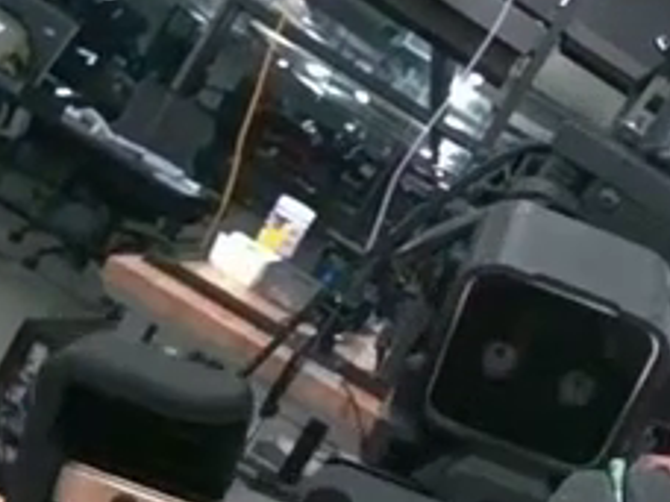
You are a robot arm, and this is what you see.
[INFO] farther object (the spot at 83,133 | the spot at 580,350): the spot at 83,133
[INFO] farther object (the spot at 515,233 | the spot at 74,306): the spot at 74,306
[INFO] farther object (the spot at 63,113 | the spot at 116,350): the spot at 63,113
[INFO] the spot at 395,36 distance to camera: 4.50 m
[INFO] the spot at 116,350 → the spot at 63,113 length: 4.22 m
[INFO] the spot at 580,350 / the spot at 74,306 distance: 4.45 m
